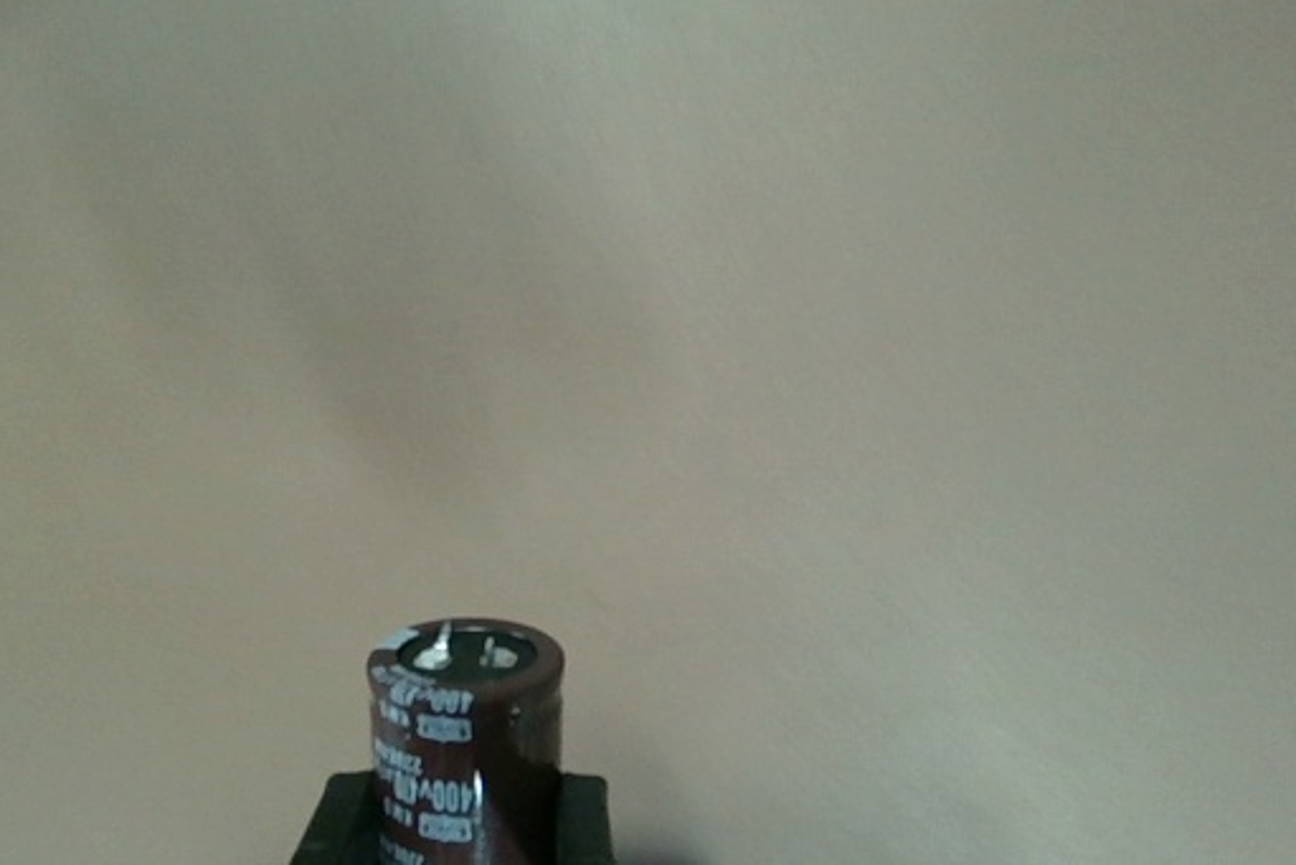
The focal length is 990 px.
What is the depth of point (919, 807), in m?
0.276
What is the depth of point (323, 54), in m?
0.268
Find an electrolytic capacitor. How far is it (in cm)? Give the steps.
Position in the image: (460, 792)
Edge pixels: (376, 790), (554, 790)
Span in pixels = 554 - 376 = 178 px
Real span ≈ 2.6 cm
Depth = focal length * real span / span in pixels = 990 * 2.6 / 178 = 14.5 cm
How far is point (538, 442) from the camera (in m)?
0.276
